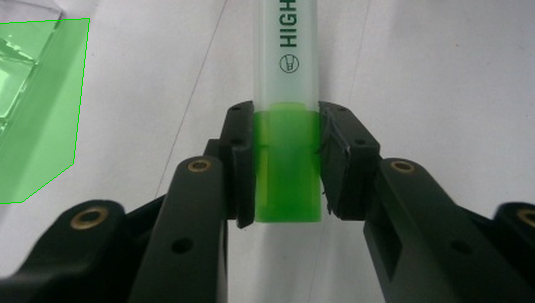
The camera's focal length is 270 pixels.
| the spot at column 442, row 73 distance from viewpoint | 16.0 cm |
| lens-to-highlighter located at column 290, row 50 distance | 9.4 cm |
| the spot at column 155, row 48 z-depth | 17.5 cm |
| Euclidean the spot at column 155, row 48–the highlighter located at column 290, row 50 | 11.8 cm |
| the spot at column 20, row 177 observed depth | 15.8 cm |
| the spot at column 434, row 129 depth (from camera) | 15.2 cm |
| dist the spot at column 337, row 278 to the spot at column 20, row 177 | 18.6 cm |
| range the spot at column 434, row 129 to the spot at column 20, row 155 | 24.1 cm |
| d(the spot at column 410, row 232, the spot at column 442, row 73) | 13.9 cm |
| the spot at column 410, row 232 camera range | 6.0 cm |
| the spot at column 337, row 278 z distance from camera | 13.6 cm |
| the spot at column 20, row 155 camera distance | 16.1 cm |
